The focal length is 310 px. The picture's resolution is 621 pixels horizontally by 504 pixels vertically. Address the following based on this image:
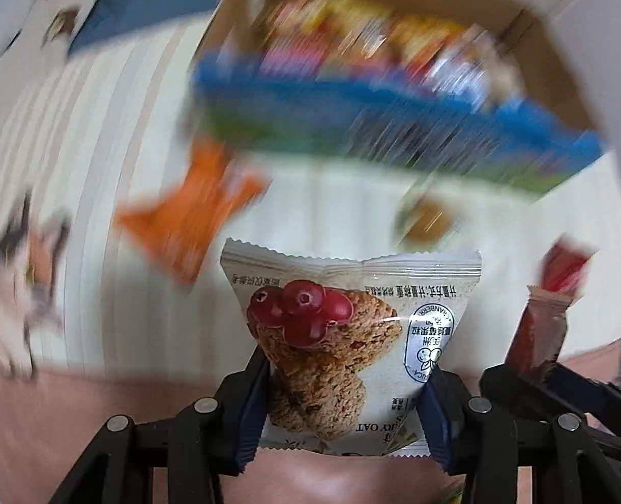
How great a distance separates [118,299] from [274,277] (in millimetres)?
178

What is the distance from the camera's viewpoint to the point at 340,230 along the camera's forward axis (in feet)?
0.781

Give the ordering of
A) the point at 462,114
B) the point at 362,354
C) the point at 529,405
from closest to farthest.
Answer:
the point at 362,354, the point at 529,405, the point at 462,114

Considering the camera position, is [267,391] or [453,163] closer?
[267,391]

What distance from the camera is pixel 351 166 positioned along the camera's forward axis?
25.2 cm

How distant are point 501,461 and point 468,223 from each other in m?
0.239

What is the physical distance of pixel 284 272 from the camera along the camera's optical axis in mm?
94

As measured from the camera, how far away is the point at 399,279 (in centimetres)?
9.1

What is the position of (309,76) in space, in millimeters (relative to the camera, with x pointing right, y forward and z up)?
(-2, 165, 104)

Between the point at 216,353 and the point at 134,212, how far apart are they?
0.409 ft

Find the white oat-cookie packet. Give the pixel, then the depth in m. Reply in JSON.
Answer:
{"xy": [359, 355], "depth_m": 0.086}

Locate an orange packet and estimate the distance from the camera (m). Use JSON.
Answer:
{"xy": [191, 218], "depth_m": 0.219}

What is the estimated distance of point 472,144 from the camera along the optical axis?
214 millimetres

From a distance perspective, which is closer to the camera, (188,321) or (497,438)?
(497,438)

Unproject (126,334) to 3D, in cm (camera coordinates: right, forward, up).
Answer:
(-14.1, 20.1, -6.0)

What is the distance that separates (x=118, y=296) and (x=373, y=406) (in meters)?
0.203

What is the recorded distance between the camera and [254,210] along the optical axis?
0.233 meters

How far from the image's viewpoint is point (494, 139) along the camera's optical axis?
20.1 centimetres

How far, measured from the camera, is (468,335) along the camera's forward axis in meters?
0.232
